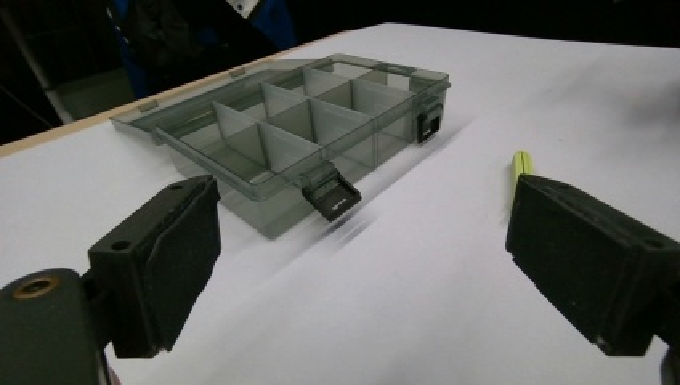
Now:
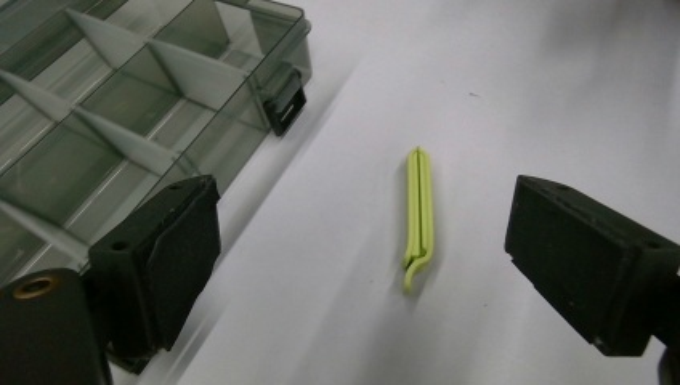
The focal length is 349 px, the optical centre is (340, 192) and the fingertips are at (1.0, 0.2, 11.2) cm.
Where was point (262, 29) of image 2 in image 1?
[414, 88]
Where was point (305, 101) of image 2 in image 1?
[438, 129]
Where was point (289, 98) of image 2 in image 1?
[433, 117]
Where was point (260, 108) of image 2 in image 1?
[414, 119]
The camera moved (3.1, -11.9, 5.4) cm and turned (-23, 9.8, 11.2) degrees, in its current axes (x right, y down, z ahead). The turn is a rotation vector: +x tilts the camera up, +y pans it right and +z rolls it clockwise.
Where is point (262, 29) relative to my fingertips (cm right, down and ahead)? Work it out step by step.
Same point in image 1: (414, 88)
Lens distortion: small
With the camera's turn undone = (414, 88) rotated by (23, -9.8, -11.2) degrees = (321, -102)
Parallax in y = -102 − 29 = -131 px
Pixels from centre = -102 − 192 = -294 px
Depth = (focal length × move down − pixels from centre × move ahead) / parallax = (349 × (-11.9) − (-294) × 5.4) / (-131) = (-4153.1 − (-1587.6)) / (-131) = -2565.5 / (-131) = 19.6 cm
Right of the camera = (x − centre x) × depth / focal length = (262 − 340) × 19.6 / 349 = -4.4 cm
Down from the camera = (y − centre y) × depth / focal length = (29 − 192) × 19.6 / 349 = -9.2 cm
Offset = (right, down, depth) − fingertips = (-4.4, -9.2, 19.6) − (1.0, 0.2, 11.2) = (-5.4, -9.4, 8.4) cm
Between the fingers? no
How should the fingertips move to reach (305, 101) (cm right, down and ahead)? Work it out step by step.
Same point in image 1: (438, 129)
Lens distortion: small
With the camera's turn undone = (438, 129) rotated by (23, -9.8, -11.2) degrees = (356, -47)
Parallax in y = -47 − 101 = -148 px
Pixels from centre = -47 − 192 = -239 px
Depth = (focal length × move down − pixels from centre × move ahead) / parallax = (349 × (-11.9) − (-239) × 5.4) / (-148) = (-4153.1 − (-1290.6)) / (-148) = -2862.5 / (-148) = 19.3 cm
Right of the camera = (x − centre x) × depth / focal length = (305 − 340) × 19.3 / 349 = -1.9 cm
Down from the camera = (y − centre y) × depth / focal length = (101 − 192) × 19.3 / 349 = -5.0 cm
Offset = (right, down, depth) − fingertips = (-1.9, -5.0, 19.3) − (1.0, 0.2, 11.2) = (-2.9, -5.2, 8.1) cm
Between the fingers? no
